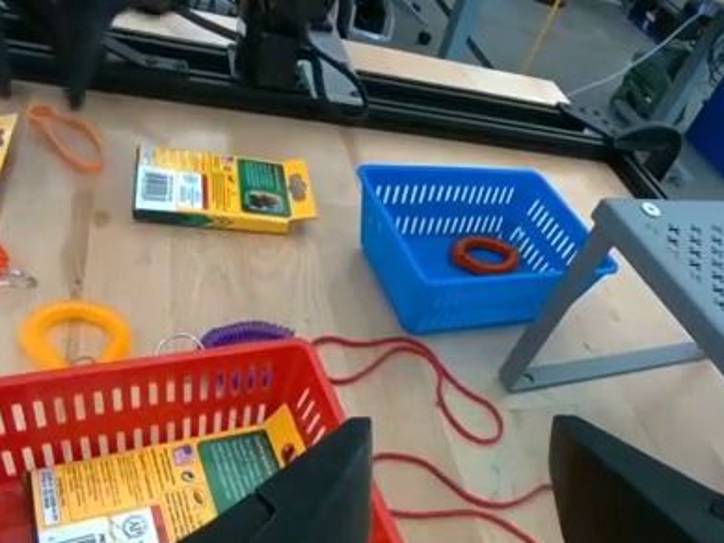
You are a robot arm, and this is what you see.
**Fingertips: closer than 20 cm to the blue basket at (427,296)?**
No.

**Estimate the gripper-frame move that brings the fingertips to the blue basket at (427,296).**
Right: 0.4 cm, down: 4.4 cm and forward: 23.7 cm.

